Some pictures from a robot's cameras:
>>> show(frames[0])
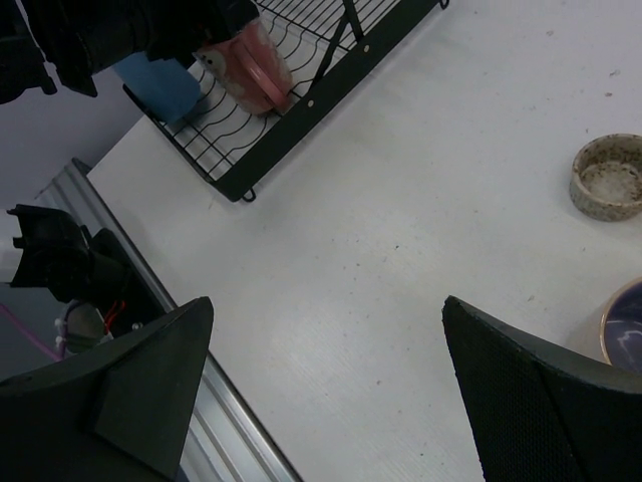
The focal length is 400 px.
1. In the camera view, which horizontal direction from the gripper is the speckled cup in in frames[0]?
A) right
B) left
A
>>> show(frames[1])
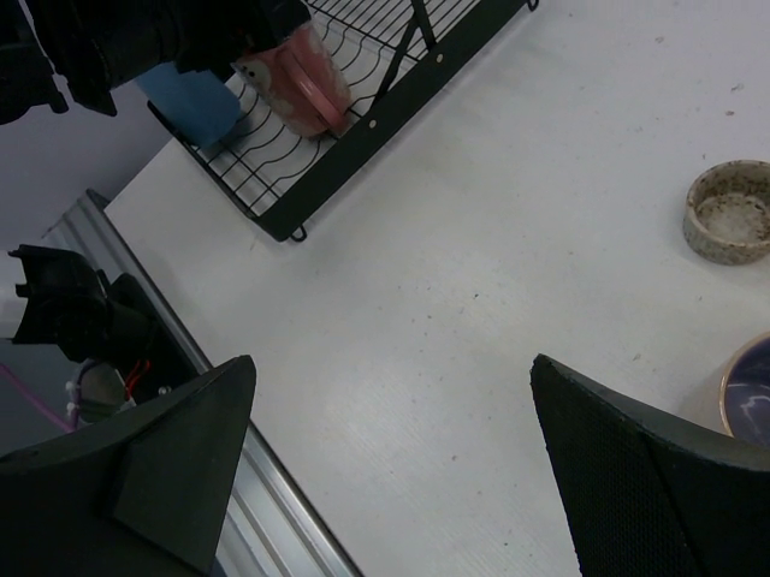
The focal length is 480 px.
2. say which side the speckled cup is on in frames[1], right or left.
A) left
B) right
B
